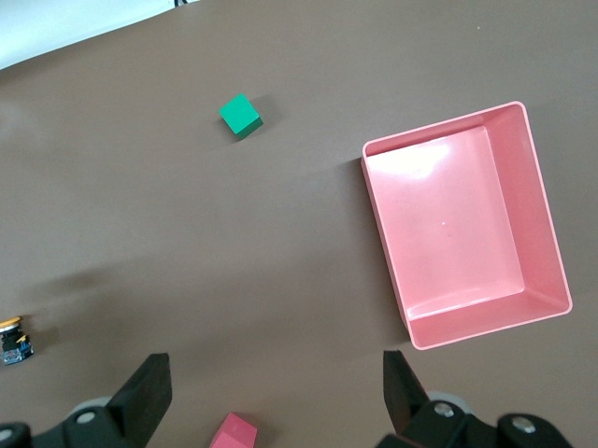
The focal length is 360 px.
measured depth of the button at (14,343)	642 mm
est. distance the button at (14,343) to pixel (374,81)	785 mm
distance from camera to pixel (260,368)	651 mm
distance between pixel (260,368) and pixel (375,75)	552 mm
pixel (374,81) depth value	612 mm
